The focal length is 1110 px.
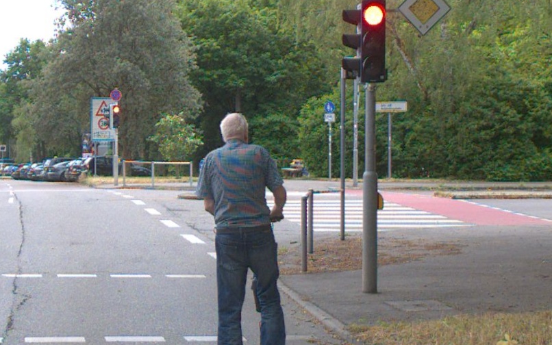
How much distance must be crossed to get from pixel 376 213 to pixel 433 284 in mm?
13536

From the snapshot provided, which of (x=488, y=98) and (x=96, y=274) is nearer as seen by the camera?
(x=96, y=274)

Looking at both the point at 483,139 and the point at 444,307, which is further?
the point at 483,139

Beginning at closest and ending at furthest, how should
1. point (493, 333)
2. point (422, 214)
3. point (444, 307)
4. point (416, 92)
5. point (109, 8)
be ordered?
point (493, 333) → point (444, 307) → point (422, 214) → point (416, 92) → point (109, 8)

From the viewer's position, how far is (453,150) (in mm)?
43878

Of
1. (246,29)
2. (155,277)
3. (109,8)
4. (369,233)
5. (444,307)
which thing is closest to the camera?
(444,307)

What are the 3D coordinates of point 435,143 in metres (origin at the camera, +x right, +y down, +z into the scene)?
(6.23, -1.10, 44.21)

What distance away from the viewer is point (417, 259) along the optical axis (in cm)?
1623

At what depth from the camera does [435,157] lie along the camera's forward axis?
44300 mm

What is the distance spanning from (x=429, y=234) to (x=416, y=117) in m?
24.6

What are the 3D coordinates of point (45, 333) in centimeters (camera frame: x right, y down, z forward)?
(-203, 136, 962)

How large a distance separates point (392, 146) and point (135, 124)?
13714 mm

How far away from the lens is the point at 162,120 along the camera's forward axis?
1908 inches

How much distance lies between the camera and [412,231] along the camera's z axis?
72.6 ft

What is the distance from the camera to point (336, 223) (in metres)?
24.0

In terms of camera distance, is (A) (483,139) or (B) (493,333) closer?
(B) (493,333)

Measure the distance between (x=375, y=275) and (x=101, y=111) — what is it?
4023 cm

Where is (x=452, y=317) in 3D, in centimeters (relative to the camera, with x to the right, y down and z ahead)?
(146, 115, 938)

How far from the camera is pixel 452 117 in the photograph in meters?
44.1

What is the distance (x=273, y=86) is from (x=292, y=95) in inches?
477

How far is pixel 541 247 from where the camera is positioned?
17647 millimetres

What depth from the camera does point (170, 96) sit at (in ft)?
173

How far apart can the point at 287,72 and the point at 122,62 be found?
43.9ft
